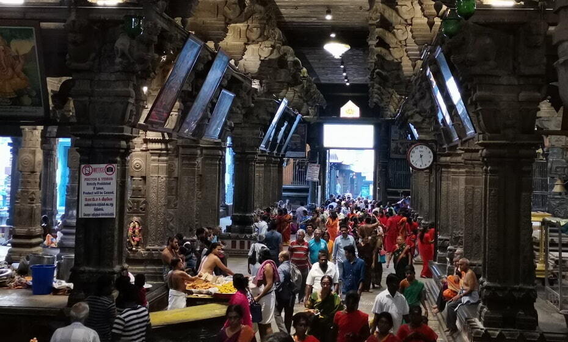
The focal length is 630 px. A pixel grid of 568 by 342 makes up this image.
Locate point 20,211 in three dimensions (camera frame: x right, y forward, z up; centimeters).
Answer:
(-521, 1238, -80)

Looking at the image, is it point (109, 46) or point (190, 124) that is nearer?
point (109, 46)

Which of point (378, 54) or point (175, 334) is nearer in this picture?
point (175, 334)

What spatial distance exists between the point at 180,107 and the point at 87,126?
124 inches

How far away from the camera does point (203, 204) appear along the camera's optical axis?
14.4 meters

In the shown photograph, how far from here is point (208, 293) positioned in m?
8.31

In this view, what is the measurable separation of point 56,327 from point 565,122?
5.79 m

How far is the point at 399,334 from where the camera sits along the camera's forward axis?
5.30 m

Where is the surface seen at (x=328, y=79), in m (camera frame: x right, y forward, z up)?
(1.94, 27.03, 3.97)

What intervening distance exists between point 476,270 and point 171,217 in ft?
17.3

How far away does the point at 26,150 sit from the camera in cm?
1201

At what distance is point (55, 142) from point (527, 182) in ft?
41.2

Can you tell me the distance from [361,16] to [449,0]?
8267 millimetres

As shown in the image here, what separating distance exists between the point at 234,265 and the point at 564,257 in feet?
24.2

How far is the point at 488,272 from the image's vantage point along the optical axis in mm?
7094

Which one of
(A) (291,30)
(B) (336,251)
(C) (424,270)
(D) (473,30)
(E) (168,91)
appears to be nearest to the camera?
(D) (473,30)

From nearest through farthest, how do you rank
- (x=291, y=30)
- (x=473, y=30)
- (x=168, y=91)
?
(x=473, y=30) < (x=168, y=91) < (x=291, y=30)

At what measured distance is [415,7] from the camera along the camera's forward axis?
11.1m

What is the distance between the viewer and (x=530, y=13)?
6.60m

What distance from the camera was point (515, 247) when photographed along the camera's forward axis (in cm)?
699

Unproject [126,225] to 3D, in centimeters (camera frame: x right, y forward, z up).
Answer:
(-195, 773, -67)

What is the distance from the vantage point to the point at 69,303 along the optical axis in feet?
22.8

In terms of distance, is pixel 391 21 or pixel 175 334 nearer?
pixel 175 334
